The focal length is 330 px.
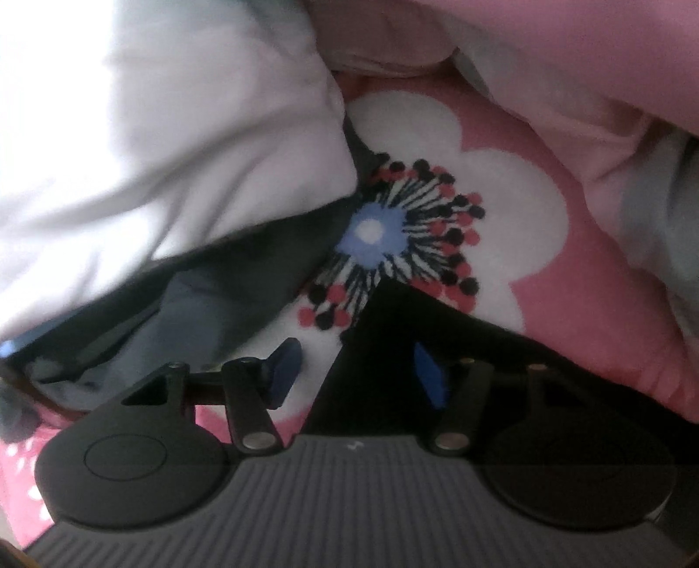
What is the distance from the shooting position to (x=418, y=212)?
184 mm

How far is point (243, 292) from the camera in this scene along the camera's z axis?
0.16 meters

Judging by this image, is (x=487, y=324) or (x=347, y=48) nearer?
(x=487, y=324)

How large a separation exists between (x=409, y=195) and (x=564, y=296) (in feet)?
0.36

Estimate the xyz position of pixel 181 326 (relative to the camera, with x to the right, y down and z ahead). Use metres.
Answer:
(-0.086, 0.025, 0.145)

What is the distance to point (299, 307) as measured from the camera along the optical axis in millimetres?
168

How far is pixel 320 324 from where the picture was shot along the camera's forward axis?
0.16m

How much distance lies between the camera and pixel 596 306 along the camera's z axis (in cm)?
14.7

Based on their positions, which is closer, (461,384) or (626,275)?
(461,384)

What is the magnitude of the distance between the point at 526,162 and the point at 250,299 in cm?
19.5

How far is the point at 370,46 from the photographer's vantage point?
0.19 m

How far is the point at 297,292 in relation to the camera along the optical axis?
0.17m

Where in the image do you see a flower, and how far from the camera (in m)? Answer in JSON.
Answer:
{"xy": [393, 236], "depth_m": 0.179}

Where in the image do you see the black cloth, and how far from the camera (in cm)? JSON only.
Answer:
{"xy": [393, 349], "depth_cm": 14.2}

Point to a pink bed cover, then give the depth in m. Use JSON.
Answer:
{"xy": [612, 328], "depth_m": 0.140}

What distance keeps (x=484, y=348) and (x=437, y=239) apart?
6.7 cm

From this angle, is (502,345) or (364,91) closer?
(502,345)

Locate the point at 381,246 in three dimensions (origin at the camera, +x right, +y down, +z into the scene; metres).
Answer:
(0.015, -0.016, 0.178)

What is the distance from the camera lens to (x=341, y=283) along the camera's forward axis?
17.1cm

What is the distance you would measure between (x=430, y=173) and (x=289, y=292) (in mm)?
114
